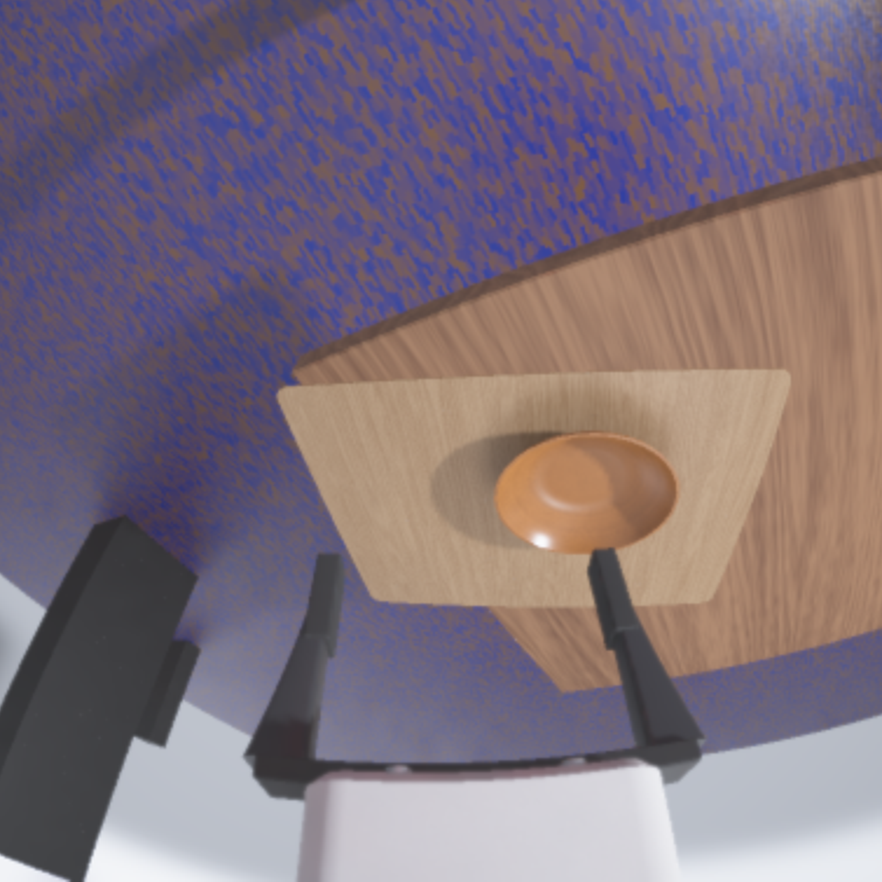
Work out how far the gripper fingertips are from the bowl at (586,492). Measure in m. 0.374 m
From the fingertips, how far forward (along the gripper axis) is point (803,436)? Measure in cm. 23.5 cm
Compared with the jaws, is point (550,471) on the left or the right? right
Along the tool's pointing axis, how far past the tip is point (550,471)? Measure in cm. 27.5 cm
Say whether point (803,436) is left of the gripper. no
